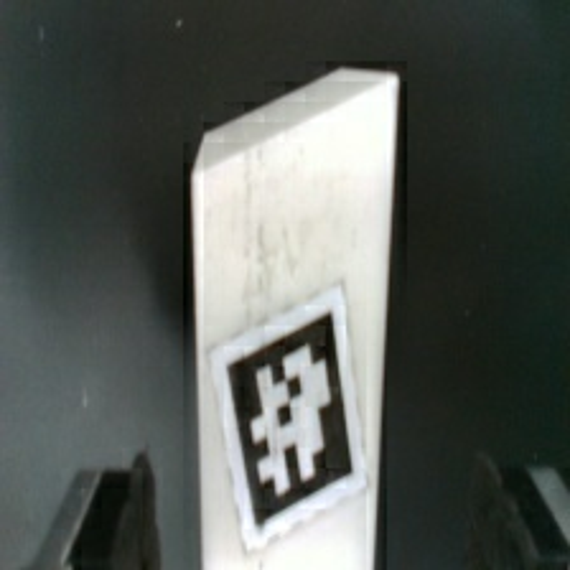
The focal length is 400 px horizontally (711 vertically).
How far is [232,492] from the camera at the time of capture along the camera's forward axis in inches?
2.98

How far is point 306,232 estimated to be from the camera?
0.226ft

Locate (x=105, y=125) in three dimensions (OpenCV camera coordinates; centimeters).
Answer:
(-4.3, -2.0, 9.4)

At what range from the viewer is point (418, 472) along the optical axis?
4.84 inches

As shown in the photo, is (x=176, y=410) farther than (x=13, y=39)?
Yes

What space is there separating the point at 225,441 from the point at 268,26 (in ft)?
0.18

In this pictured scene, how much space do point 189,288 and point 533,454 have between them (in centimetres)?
11.0

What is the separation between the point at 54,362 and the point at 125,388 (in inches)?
0.69

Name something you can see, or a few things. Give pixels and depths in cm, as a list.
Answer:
- leg (293, 255): 6.9 cm

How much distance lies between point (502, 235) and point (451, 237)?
15 mm

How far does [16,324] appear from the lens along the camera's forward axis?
9.9 cm

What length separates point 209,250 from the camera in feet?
0.22

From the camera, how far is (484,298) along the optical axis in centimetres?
11.6

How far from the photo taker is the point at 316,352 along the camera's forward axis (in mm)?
73

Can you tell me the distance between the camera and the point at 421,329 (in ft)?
0.38

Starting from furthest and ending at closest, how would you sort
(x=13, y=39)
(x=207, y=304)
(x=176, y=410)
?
(x=176, y=410) → (x=13, y=39) → (x=207, y=304)

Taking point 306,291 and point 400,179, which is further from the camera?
point 400,179

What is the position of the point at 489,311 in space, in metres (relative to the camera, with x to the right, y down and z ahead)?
(0.058, 0.005, 0.117)
